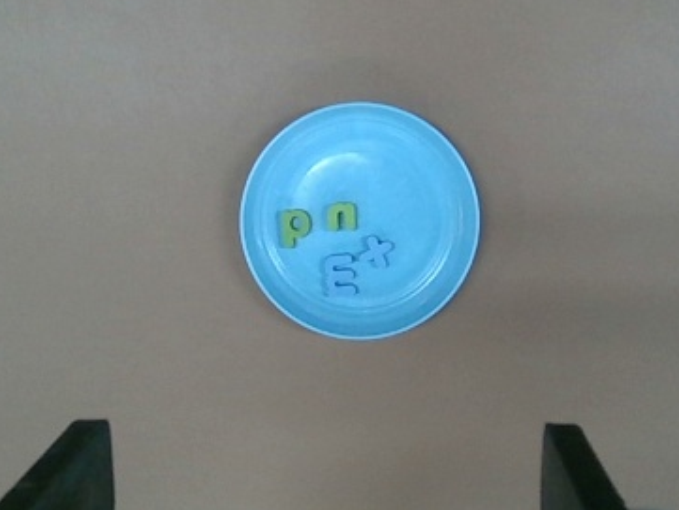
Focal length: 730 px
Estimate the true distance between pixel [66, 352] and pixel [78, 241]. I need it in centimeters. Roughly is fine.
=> 10
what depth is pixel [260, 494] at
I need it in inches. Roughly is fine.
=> 27
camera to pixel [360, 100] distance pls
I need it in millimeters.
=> 616
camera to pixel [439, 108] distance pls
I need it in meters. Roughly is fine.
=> 0.62
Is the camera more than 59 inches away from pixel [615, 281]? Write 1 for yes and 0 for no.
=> 0
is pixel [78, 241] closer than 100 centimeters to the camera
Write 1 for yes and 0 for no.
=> 1
